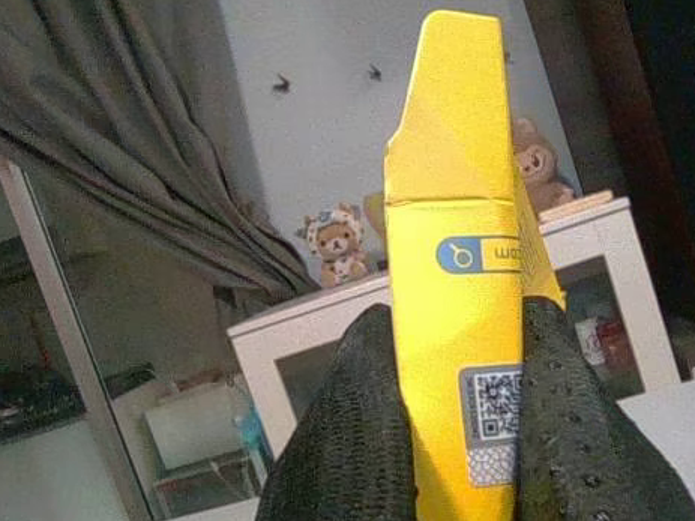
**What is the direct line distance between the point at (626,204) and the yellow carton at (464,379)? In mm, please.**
about 1014 millimetres

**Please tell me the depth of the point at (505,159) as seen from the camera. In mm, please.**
about 86 millimetres

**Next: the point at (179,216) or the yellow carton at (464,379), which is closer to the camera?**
the yellow carton at (464,379)

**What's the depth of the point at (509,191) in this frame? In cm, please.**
about 8.4 centimetres

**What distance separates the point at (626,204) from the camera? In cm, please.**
about 97.6 centimetres

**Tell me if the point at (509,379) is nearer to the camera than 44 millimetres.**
no

